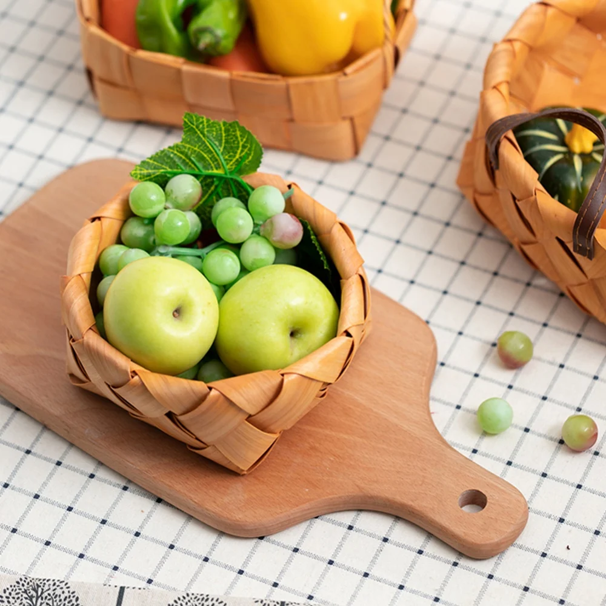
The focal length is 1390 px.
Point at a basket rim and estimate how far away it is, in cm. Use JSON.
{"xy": [229, 380], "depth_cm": 78.7}
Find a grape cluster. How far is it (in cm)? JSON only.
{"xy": [182, 230], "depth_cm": 83.8}
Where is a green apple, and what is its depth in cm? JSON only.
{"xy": [273, 319], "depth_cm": 80.7}
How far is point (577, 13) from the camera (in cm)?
96.4
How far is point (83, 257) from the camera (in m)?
0.836
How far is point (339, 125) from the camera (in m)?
0.982
